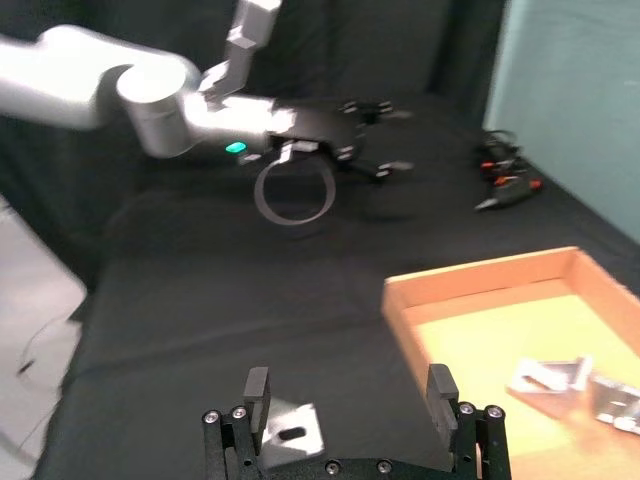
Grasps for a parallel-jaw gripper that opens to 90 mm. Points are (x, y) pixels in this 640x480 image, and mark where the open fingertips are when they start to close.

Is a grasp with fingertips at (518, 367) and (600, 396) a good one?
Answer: Yes

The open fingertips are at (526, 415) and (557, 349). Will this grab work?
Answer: Yes

